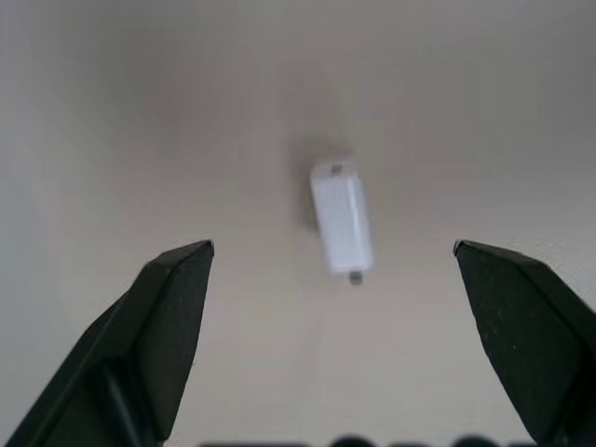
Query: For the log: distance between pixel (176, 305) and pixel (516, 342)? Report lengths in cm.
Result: approximately 7.0 cm
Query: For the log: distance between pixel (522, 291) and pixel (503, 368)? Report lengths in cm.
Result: approximately 2.0 cm
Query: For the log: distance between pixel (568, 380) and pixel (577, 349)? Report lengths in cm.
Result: approximately 0.6 cm
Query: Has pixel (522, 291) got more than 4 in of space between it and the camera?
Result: no
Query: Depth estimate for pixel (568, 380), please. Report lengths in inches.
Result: approximately 2.4 in
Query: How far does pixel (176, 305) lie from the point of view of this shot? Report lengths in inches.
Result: approximately 2.9 in
